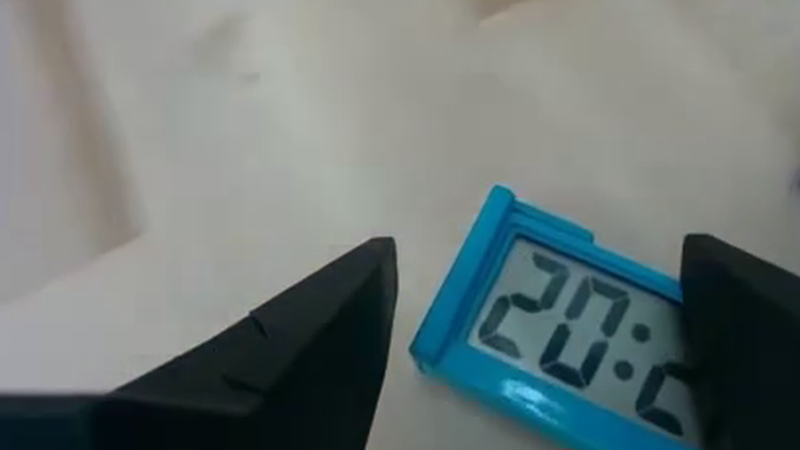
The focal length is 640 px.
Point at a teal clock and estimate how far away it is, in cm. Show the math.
Position in the image: (581, 343)
Edges: (565, 444), (656, 273)
Span in pixels = sqrt((656 - 565)^2 + (444 - 273)^2) = 194 px
True span ≈ 2.9 cm
Distance from the camera = focal length * true span / span in pixels = 640 * 2.9 / 194 = 9.6 cm
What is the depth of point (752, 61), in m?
0.135
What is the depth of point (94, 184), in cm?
12.8
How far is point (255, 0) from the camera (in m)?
0.147
